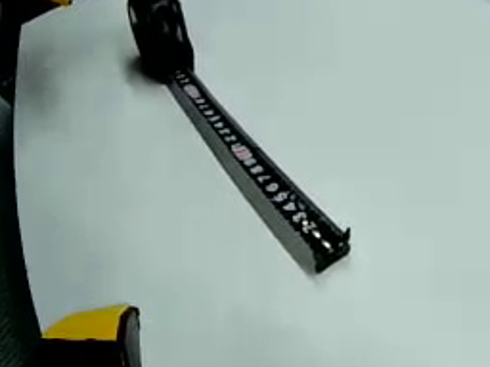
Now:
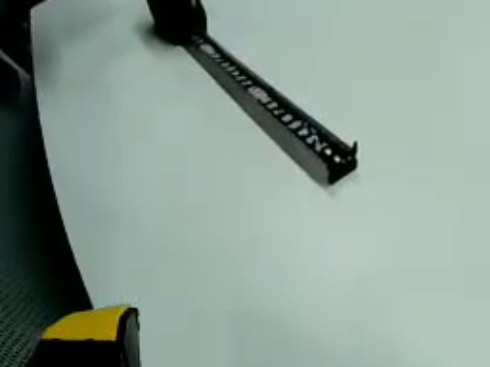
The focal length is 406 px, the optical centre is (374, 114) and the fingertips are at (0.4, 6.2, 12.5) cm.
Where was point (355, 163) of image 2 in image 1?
[347, 249]
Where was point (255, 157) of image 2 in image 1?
[238, 223]
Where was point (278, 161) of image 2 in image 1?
[262, 235]
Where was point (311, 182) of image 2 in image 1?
[296, 267]
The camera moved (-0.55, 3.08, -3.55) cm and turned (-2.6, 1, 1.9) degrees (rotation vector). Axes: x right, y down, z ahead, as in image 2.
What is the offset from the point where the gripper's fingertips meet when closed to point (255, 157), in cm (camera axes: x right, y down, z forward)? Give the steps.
Same point in image 1: (238, 223)
Lens distortion: too large to triangulate
Estimated depth ≈ 26.7 cm
Right of the camera ≈ -8.1 cm
Down from the camera ≈ 2.9 cm
Offset = (right, down, depth) − fingertips = (-8.1, 2.9, 26.7) − (0.4, 6.2, 12.5) = (-8.5, -3.3, 14.2) cm
Would the fingertips close on that exact spot? no
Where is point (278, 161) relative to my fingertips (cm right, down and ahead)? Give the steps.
Same point in image 1: (262, 235)
Lens distortion: too large to triangulate
Estimated depth ≈ 26.4 cm
Right of the camera ≈ -6.4 cm
Down from the camera ≈ 3.1 cm
Offset = (right, down, depth) − fingertips = (-6.4, 3.1, 26.4) − (0.4, 6.2, 12.5) = (-6.8, -3.1, 13.9) cm
Would the fingertips close on that exact spot? no
